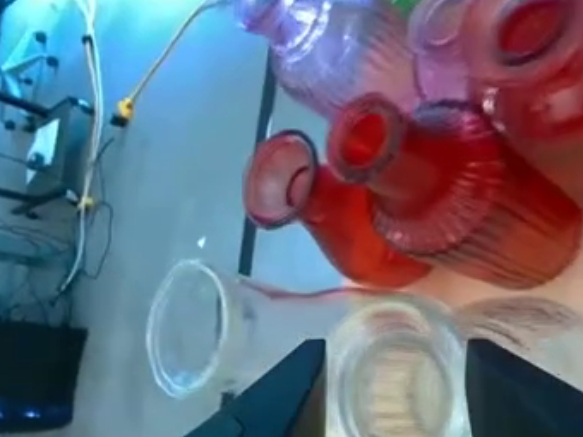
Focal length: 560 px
Seen from the camera, in which direction would pushing the pink vase at <331, 26> sideways first bring it nearer to the red vase at <472, 215>: right or left? Answer: right
Would a left-to-right scan of this photo reach the pink vase at <331, 26> before the red vase at <472, 215>? Answer: yes
